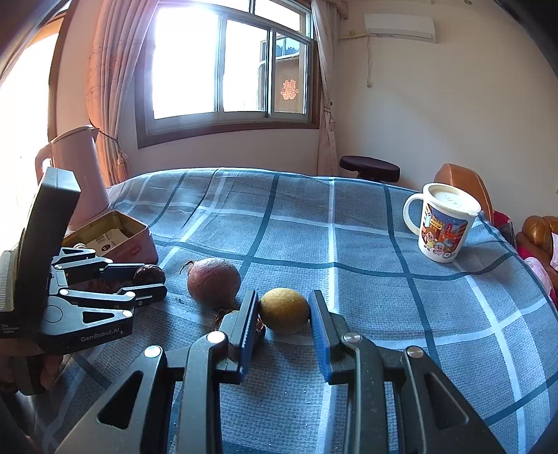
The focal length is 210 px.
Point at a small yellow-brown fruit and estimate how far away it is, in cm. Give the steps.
Pixel: (284, 311)
Edges: (284, 287), (284, 334)
Span in the image = 334 - 287 = 47 px
Actual span ~ 2.7 cm
Depth = focal length * actual span / span in the image = 210 * 2.7 / 47 = 12.1 cm
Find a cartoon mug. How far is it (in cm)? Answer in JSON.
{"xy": [445, 224], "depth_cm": 22.6}
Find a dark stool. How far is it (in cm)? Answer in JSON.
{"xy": [370, 169], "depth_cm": 173.5}
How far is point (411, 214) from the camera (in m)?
0.313
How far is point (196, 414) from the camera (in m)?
0.040
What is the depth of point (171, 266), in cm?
24.1
